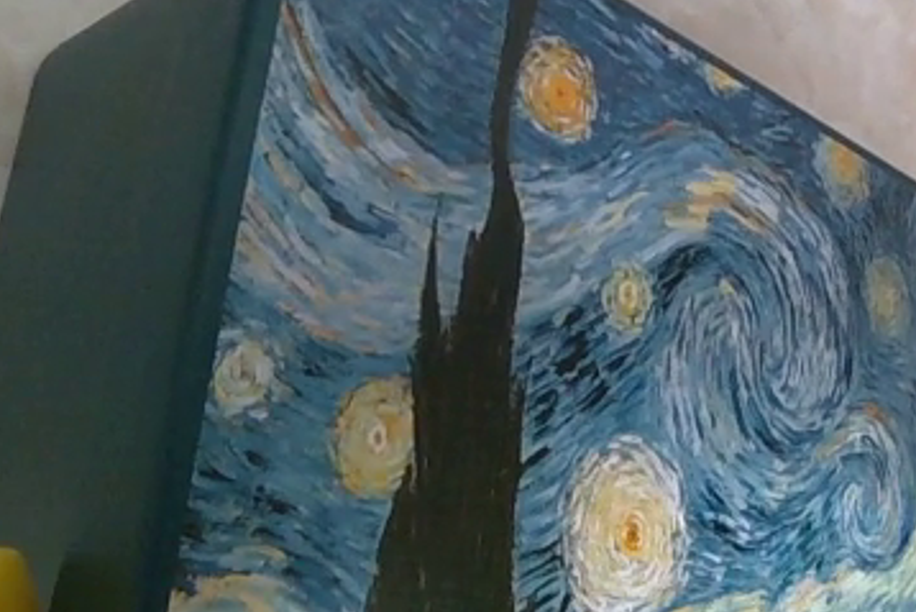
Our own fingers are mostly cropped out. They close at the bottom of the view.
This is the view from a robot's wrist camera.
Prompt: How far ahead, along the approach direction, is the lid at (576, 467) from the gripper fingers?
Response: approx. 26 mm

